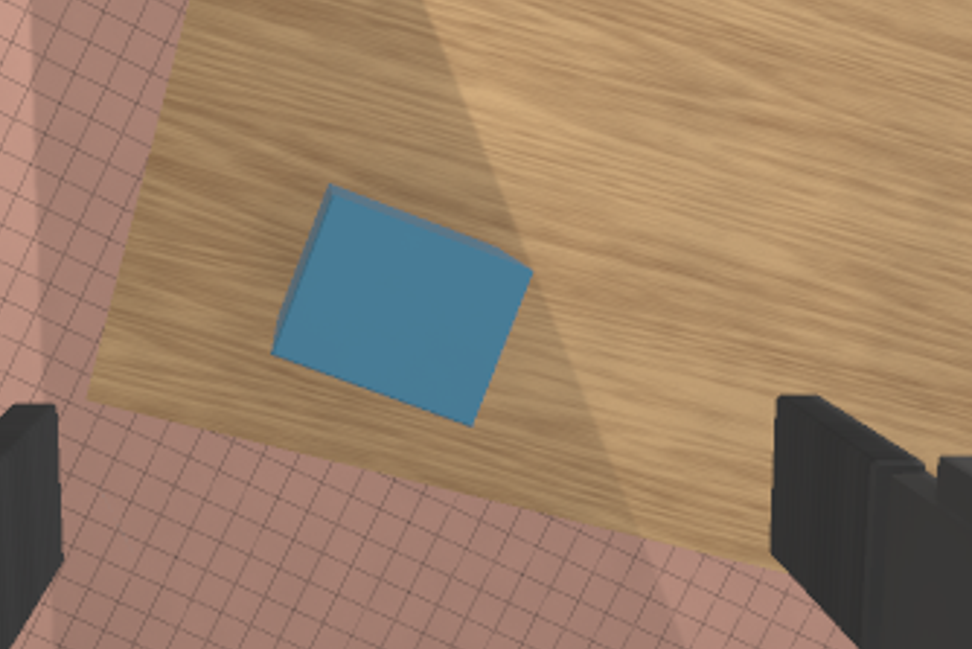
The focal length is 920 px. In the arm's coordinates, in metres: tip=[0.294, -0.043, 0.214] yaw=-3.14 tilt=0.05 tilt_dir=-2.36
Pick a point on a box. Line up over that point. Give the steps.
Box: at (400, 307)
Where the gripper would land: (363, 296)
Offset right in the picture ≈ 0.011 m
Offset up in the picture ≈ -0.003 m
Picture right, in the arm's axes = (cos(yaw), sin(yaw)) = (cos(-3.14), sin(-3.14)) = (-1.000, -0.002)
Picture up, in the arm's axes = (-sin(yaw), cos(yaw)) = (0.002, -1.000)
Move = offset right * picture right + offset up * picture up = 0.011 * (-1.000, -0.002) + (-0.003) * (0.002, -1.000) = (-0.011, 0.003) m
Target = tip + move = (0.294, -0.043) + (-0.011, 0.003) = (0.283, -0.040) m
Distance to move = sqrt((-0.011)^2 + 0.003^2) = 0.011 m
Lined up to begin with (within 0.02 m)? 0.011 < 0.02, so yes
